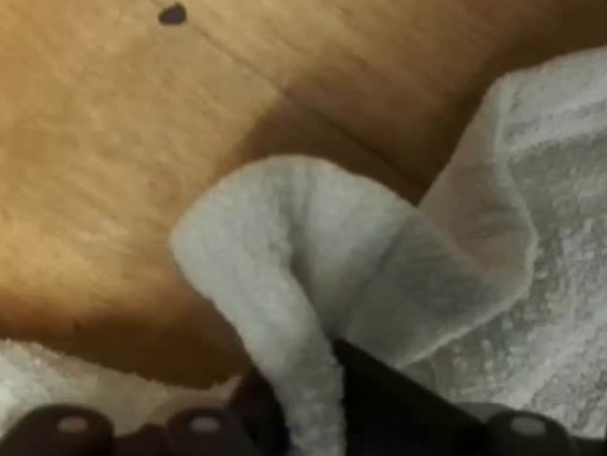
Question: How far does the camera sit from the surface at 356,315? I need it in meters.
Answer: 0.175 meters

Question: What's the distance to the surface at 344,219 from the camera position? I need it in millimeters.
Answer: 171 millimeters

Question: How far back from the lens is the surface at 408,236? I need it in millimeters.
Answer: 174 millimeters

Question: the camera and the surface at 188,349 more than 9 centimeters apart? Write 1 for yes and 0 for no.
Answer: 1

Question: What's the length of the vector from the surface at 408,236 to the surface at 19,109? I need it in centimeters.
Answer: 9.8 centimeters

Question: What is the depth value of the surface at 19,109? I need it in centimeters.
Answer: 20.4 centimeters

